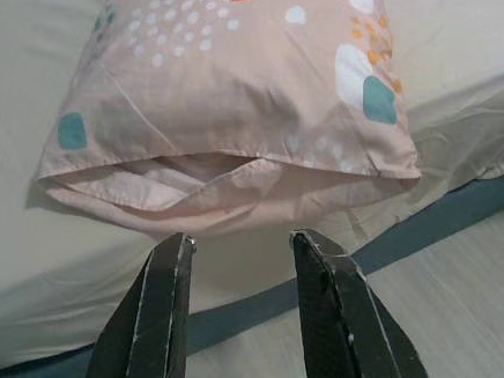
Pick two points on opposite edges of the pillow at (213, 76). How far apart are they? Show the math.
Actual span: about 37.4 cm
Edge pixels: (75, 76), (394, 76)
Span in the image = 394 - 75 = 319 px
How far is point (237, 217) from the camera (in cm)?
52.8
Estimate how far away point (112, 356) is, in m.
0.072
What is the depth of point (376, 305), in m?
0.080
